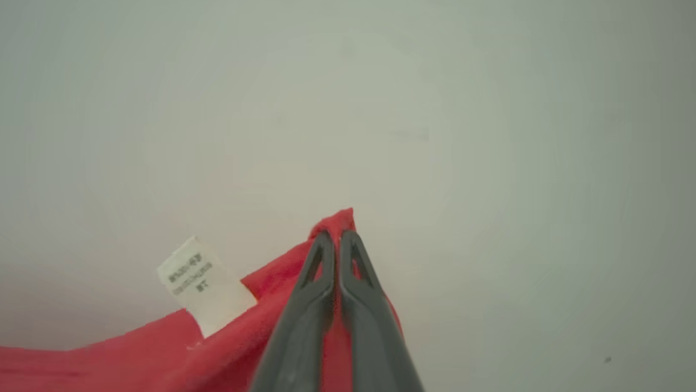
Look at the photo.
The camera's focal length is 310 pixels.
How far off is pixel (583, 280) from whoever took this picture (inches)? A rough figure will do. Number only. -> 9
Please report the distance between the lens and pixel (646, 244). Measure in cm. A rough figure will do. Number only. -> 24
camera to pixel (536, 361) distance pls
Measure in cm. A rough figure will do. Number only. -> 23
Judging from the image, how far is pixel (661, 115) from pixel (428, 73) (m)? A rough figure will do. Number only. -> 0.20
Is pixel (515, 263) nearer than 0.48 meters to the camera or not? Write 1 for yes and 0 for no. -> 1
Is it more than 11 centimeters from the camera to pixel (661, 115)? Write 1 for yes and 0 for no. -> 1
